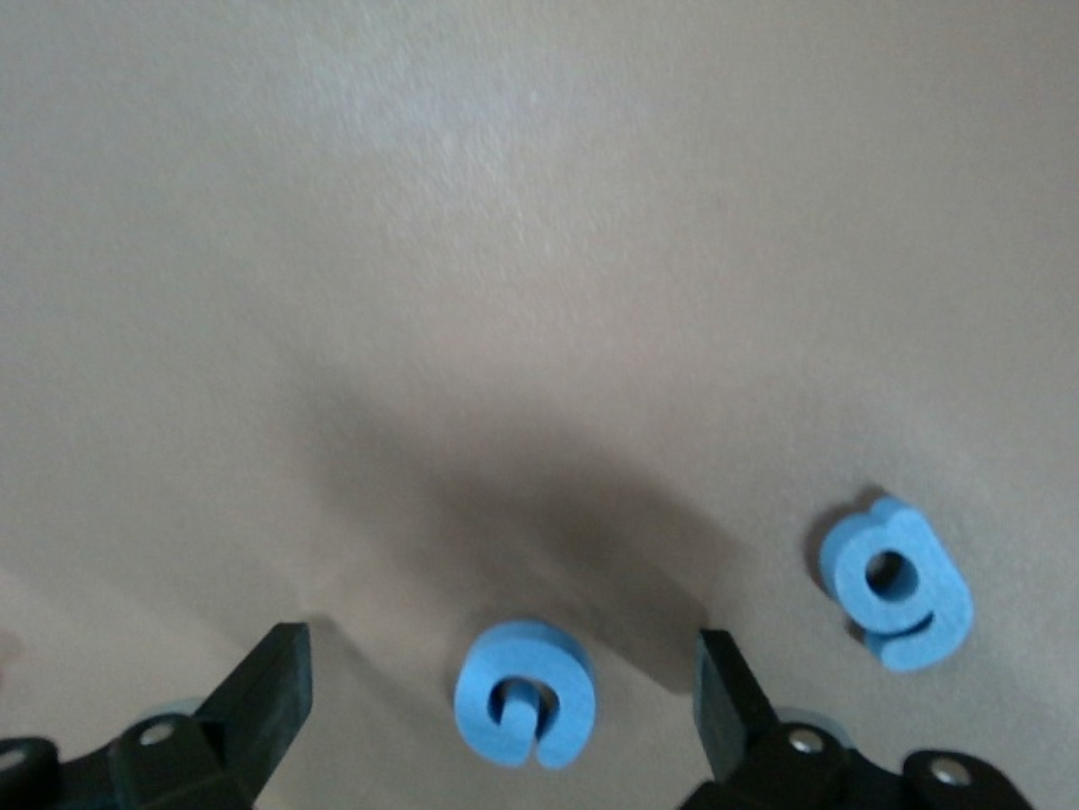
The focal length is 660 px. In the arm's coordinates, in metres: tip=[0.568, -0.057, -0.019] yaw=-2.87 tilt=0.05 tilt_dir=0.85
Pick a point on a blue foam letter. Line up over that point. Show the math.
Blue foam letter: pixel (499, 709)
Spot straight below the gripper: (503, 659)
Offset right in the picture: about 0.001 m
Offset up in the picture: about -0.004 m
Picture right, in the arm's axes = (cos(yaw), sin(yaw)) = (cos(-2.87), sin(-2.87)) = (-0.963, -0.268)
Picture up, in the arm's axes = (-sin(yaw), cos(yaw)) = (0.268, -0.963)
Move = offset right * picture right + offset up * picture up = 0.001 * (-0.963, -0.268) + (-0.004) * (0.268, -0.963) = (-0.002, 0.004) m
Goal = tip + move = (0.568, -0.057) + (-0.002, 0.004) = (0.566, -0.053) m
Length of the move = sqrt((-0.002)^2 + 0.004^2) = 0.004 m
Lined up before moving (within 0.02 m)? 0.004 < 0.02, so yes
